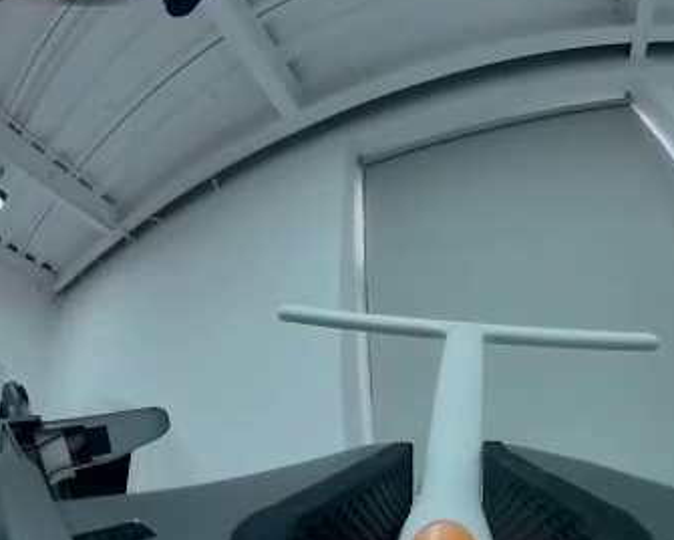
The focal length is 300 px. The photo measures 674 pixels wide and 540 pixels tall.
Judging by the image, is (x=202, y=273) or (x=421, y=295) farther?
(x=202, y=273)

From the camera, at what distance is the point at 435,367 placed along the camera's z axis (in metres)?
0.944

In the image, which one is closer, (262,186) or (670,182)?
(670,182)

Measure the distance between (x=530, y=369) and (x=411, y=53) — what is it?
1585mm

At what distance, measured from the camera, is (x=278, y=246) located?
1410 mm

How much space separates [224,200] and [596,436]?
214.4cm

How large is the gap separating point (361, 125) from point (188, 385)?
1.497m

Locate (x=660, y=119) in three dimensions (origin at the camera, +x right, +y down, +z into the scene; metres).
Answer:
(1.383, -0.759, 0.790)

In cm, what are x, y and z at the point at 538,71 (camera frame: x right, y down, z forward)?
(91.8, -104.7, 115.9)

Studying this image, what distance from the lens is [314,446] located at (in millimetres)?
886

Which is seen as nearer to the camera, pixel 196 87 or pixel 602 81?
pixel 602 81

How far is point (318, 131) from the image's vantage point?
1750 millimetres

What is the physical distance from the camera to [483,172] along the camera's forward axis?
1.227 meters

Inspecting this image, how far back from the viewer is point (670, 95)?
0.735 metres

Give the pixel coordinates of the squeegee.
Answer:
[459,381]

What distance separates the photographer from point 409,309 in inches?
43.38

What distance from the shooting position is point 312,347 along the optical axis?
1.057 m

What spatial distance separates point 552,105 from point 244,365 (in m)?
1.850
